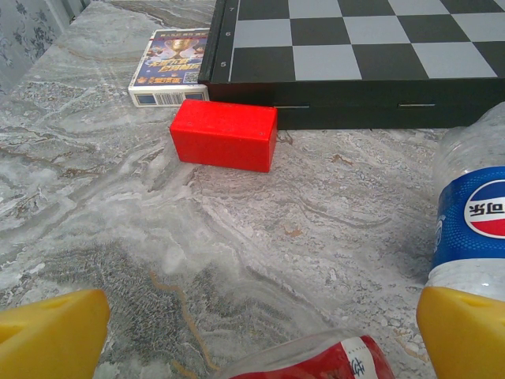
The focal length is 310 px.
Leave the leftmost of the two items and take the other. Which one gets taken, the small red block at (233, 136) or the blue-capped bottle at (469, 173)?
the blue-capped bottle
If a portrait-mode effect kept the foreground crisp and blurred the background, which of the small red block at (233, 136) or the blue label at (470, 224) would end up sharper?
the blue label
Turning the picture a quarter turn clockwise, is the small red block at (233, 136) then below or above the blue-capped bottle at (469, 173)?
above
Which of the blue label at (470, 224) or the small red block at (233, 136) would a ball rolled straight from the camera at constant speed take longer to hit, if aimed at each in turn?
the small red block
